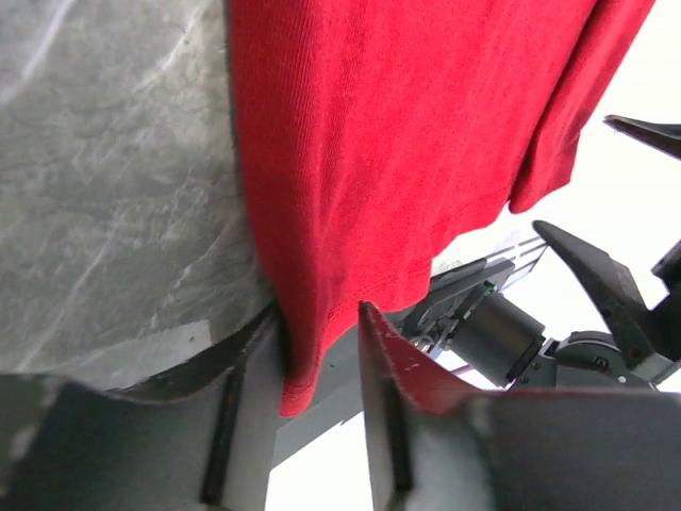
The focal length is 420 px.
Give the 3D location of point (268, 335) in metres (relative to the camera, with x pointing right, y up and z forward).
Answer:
(-0.019, -0.021, 0.114)

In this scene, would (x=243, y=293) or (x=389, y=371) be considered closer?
(x=389, y=371)

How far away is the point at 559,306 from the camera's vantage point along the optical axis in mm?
580

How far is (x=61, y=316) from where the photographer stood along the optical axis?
8.9 centimetres

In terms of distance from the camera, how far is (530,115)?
0.215 m

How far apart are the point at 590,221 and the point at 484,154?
0.422 meters

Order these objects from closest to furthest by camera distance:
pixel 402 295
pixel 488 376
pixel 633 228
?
pixel 402 295, pixel 488 376, pixel 633 228

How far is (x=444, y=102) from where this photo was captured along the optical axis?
145mm

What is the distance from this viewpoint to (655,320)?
0.818 feet

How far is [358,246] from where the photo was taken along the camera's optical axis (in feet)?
0.514

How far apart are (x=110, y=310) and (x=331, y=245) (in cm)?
7.0

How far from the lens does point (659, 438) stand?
0.031 meters

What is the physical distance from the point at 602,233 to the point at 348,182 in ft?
1.713

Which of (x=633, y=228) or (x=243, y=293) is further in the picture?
(x=633, y=228)

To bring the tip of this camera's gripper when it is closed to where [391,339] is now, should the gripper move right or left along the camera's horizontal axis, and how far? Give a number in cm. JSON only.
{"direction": "right", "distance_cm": 1.9}

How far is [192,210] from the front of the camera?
0.322 feet

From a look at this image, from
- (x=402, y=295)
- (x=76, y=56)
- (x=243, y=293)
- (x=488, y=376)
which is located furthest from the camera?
(x=488, y=376)

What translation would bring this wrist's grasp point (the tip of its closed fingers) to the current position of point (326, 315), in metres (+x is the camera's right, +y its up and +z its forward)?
(0.001, -0.004, 0.007)

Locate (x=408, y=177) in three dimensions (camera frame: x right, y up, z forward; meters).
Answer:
(0.026, 0.030, 0.157)

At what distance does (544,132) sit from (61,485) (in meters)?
0.261

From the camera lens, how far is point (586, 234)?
21.42 inches

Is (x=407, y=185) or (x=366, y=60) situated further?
(x=407, y=185)

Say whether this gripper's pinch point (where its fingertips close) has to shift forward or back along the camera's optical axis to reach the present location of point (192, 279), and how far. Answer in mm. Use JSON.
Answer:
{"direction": "back", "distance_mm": 38}

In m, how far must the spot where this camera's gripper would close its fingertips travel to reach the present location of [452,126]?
0.084

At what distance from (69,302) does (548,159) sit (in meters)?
0.268

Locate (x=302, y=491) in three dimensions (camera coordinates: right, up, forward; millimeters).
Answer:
(-30, -192, 340)

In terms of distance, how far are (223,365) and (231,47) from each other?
6.4 cm
